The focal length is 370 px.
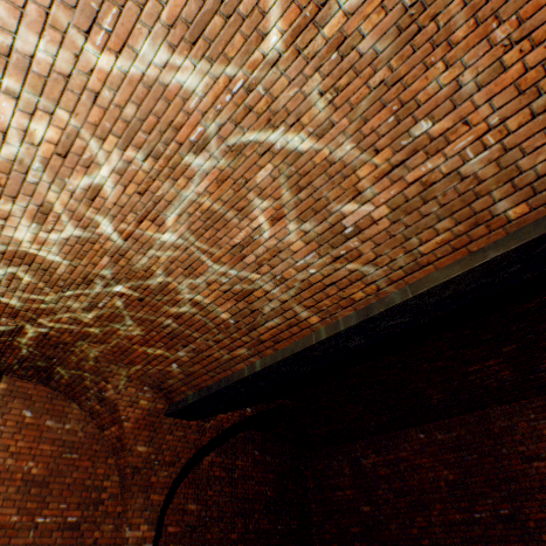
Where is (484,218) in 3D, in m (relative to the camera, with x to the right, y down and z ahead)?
(1.73, -0.44, 3.20)

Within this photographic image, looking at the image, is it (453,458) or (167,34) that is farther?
(453,458)

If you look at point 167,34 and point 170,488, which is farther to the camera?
point 170,488

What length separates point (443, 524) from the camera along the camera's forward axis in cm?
697

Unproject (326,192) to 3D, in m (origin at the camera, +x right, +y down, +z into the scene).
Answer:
(0.44, -0.66, 3.17)

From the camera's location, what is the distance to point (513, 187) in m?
3.00

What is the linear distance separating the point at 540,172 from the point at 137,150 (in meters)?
2.99

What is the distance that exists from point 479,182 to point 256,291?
229cm

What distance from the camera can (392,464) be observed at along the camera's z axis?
8.11 metres

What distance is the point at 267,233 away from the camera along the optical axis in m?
3.53

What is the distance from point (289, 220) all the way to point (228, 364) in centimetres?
266

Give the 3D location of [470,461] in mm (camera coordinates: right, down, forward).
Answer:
(3694, 3558, 7088)

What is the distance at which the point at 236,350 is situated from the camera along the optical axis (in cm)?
496

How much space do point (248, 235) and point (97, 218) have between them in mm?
1372

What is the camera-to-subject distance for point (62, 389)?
247 inches

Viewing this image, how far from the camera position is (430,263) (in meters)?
3.59

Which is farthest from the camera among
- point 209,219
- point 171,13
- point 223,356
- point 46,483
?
point 46,483

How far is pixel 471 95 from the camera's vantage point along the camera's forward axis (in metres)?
2.58

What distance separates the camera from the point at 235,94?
2.54 meters

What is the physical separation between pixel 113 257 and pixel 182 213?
3.27ft

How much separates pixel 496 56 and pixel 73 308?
15.3ft

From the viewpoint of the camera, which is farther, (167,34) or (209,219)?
(209,219)

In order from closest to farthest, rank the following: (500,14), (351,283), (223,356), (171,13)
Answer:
1. (171,13)
2. (500,14)
3. (351,283)
4. (223,356)
